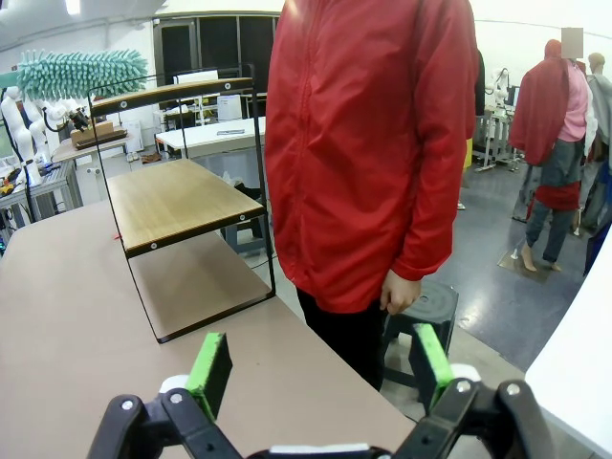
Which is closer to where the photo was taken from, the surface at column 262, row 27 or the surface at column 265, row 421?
the surface at column 265, row 421
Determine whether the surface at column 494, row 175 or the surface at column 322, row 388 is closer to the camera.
the surface at column 322, row 388
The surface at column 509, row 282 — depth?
194.6 centimetres
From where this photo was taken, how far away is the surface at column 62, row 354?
42.9 centimetres
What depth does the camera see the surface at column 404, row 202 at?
55.6 centimetres
